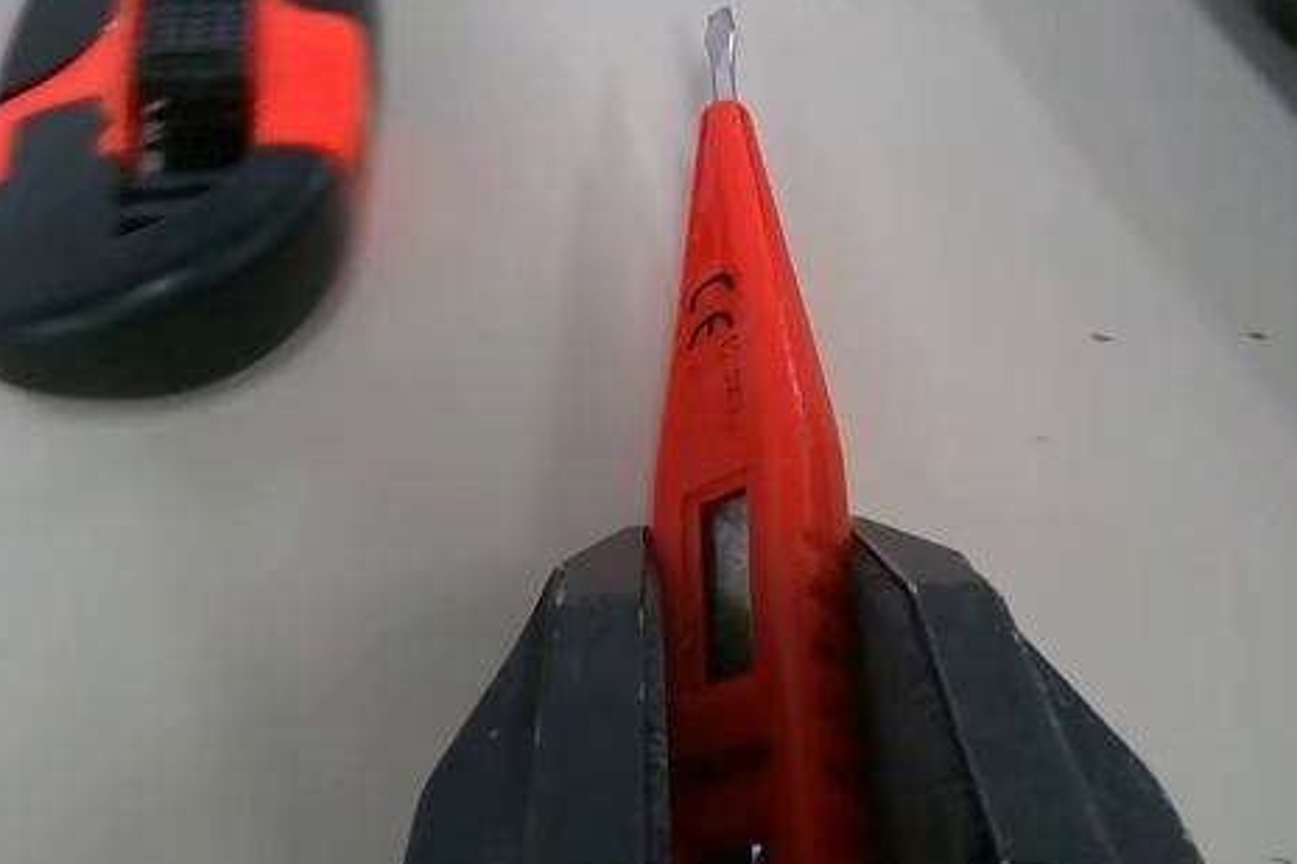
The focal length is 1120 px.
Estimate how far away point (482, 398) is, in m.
0.113
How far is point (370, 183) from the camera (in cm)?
12.7
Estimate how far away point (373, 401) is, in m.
0.112
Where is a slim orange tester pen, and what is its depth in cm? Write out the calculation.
Pixel: (730, 420)
Opposite edges: (659, 575), (846, 569)
Apparent span = √((846 - 659)² + (575 - 569)²) = 187 px
Physical span ≈ 1.5 cm
Depth = focal length · physical span / apparent span = 1120 · 1.5 / 187 = 9.0 cm
